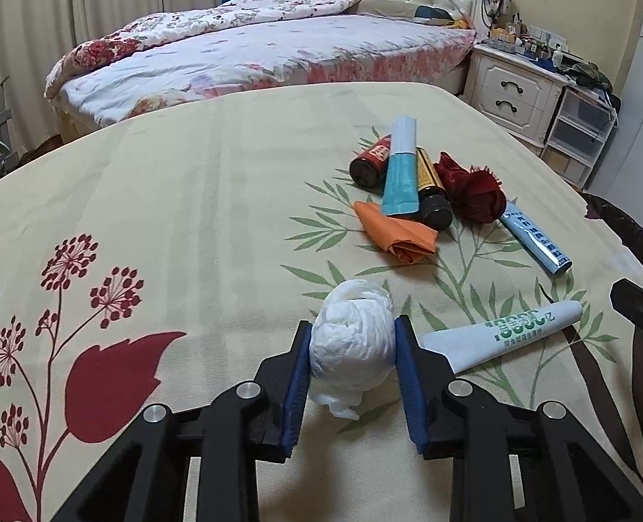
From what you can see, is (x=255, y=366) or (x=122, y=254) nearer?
(x=255, y=366)

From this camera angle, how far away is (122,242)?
0.187m

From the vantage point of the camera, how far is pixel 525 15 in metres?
1.156

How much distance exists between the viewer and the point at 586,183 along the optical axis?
4.143ft

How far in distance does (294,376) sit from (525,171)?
274 mm

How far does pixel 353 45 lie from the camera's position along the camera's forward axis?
698mm

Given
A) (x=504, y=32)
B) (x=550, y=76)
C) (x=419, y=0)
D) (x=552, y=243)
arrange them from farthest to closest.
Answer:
(x=419, y=0) > (x=504, y=32) > (x=550, y=76) > (x=552, y=243)

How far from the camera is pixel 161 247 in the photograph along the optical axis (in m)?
0.183

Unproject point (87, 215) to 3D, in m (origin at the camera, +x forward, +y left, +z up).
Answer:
(0.206, 0.193, 0.034)

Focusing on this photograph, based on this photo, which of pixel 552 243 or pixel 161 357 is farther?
pixel 552 243

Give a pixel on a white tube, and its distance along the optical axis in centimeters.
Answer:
(504, 333), 13.0 centimeters

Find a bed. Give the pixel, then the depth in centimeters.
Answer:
(266,54), 56.8 centimeters

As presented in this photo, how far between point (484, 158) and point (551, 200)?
0.073 metres

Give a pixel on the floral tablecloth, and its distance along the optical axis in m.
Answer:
(168,225), 0.197 m

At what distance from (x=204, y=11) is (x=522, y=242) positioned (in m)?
2.123

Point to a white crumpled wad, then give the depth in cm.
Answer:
(353,349), 9.8 cm

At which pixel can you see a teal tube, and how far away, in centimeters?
(401, 173), 19.6 centimeters

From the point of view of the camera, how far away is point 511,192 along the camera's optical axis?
0.719ft

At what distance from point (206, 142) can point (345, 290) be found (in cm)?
22.7

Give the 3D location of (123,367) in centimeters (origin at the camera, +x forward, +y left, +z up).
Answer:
(12.9, 10.0, -5.3)

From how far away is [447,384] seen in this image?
0.075 metres

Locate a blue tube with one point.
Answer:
(535, 240)

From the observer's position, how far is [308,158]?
24.5 centimetres
